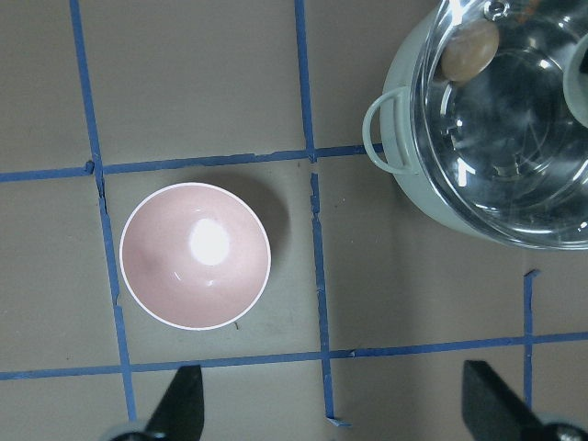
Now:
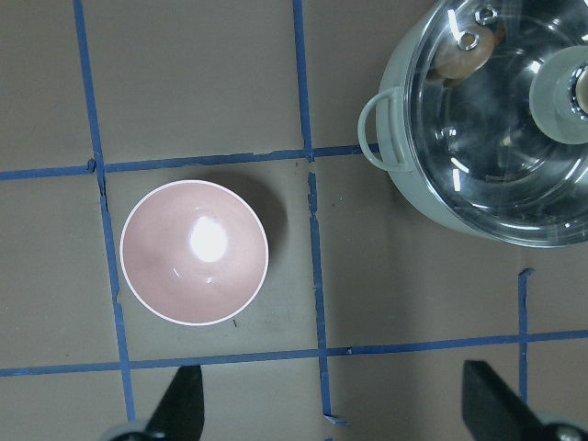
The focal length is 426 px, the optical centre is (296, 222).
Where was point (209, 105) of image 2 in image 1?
[209, 104]
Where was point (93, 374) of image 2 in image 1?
[93, 377]
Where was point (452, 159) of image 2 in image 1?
[458, 159]
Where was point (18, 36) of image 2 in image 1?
[14, 35]
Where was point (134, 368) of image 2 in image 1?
[135, 371]
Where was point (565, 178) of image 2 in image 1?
[573, 179]
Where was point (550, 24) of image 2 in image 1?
[561, 21]
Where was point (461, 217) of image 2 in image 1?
[467, 219]
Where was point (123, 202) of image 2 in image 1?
[123, 204]
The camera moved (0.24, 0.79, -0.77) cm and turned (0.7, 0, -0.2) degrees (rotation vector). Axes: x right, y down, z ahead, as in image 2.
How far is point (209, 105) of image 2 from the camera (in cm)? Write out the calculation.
Match in image 1: (209, 104)
Lens distortion: small
Without the rotation = (209, 104) rotated by (-0.7, 0, 0.2) degrees = (210, 109)
Shift in y = 109 - 105 = 4 px, too small to triangulate
Estimated depth: about 47.4 cm
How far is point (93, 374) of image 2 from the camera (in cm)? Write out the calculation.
Match in image 1: (93, 377)
Lens distortion: small
Without the rotation = (93, 377) rotated by (-0.7, 0, 0.2) degrees = (92, 382)
Shift in y = 382 - 374 = 8 px, too small to triangulate
Estimated depth: about 51.7 cm
